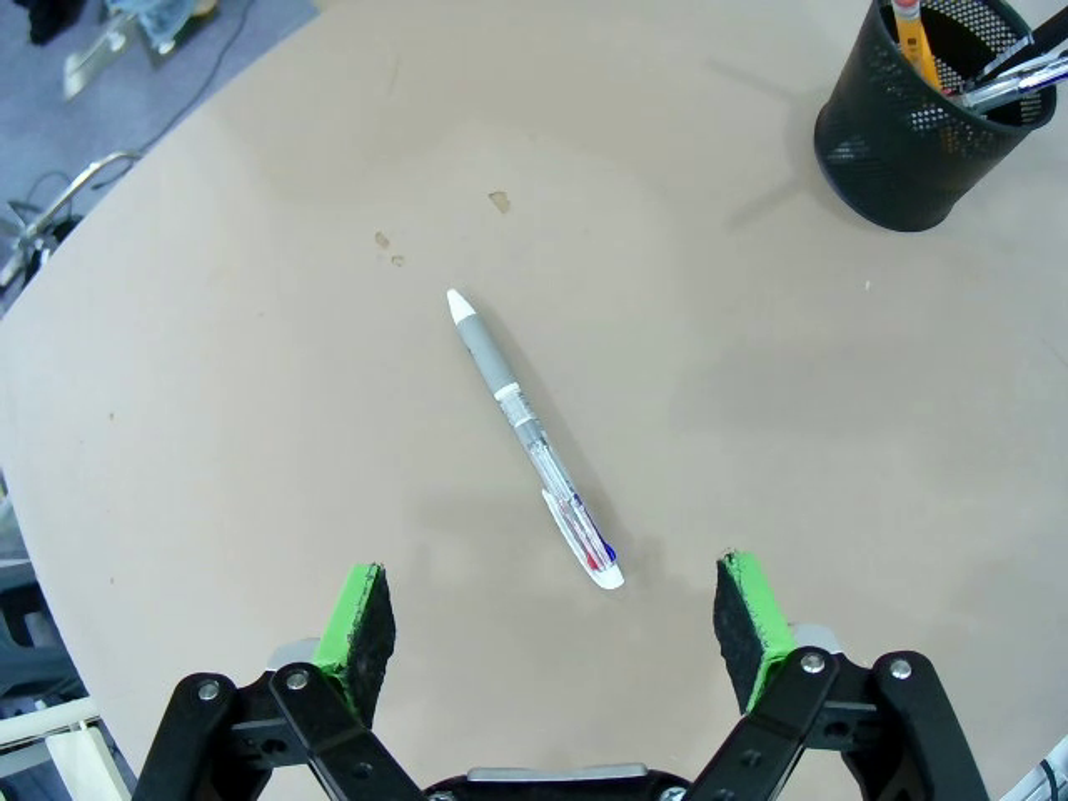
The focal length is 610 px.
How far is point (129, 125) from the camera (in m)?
1.375
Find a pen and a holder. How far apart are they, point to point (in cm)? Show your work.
Pen: pixel (531, 439), depth ≈ 24.2 cm
Holder: pixel (923, 134), depth ≈ 16.8 cm
Gap across the image ≈ 17.8 cm
Depth gap = 24.2 − 16.8 = 7.4 cm
Distance = √(gap across the image² + depth gap²) = √(17.8² + 7.4²) = 19.3 cm
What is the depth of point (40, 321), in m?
0.303
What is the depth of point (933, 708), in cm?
7.6
